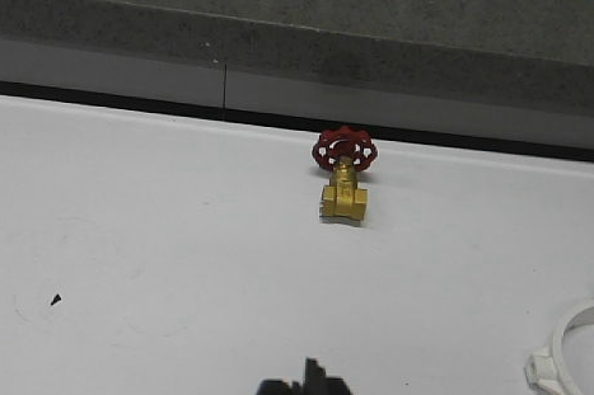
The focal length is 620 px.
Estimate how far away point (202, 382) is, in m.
0.37
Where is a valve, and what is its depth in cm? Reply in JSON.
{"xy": [345, 151], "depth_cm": 50.5}
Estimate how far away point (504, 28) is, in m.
0.53
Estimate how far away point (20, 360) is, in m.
0.37
